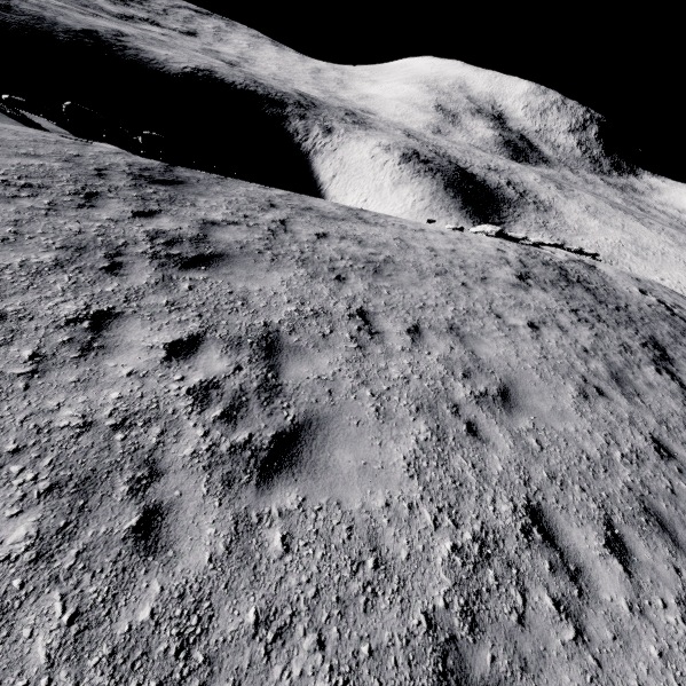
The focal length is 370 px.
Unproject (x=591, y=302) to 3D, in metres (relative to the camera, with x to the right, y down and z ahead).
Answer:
(8.73, -1.42, 12.96)

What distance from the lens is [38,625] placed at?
231 centimetres

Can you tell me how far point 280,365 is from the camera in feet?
16.4

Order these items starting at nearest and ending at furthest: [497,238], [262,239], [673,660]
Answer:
[673,660]
[262,239]
[497,238]

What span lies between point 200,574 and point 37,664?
3.21 ft

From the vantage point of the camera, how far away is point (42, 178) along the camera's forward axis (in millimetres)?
7055

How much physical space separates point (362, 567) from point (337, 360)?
2.85 m

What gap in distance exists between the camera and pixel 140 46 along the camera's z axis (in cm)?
7655

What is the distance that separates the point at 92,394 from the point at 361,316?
436cm

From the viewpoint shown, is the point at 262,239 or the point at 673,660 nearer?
the point at 673,660

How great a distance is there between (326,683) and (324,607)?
0.44m

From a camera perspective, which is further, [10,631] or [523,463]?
[523,463]

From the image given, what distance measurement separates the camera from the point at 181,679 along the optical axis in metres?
2.34

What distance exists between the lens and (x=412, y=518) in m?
3.81

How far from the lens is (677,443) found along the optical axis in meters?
6.88

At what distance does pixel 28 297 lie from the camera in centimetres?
446

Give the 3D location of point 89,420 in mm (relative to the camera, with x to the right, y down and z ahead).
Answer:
(-2416, 740, 3481)

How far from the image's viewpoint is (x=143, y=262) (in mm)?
5872

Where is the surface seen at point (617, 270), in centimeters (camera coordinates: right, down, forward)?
(1516, -400, 2034)

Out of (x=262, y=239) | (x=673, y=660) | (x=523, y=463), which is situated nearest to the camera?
(x=673, y=660)

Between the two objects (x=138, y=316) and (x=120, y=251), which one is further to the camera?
(x=120, y=251)

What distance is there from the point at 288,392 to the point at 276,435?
712mm

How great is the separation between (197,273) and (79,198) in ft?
10.0
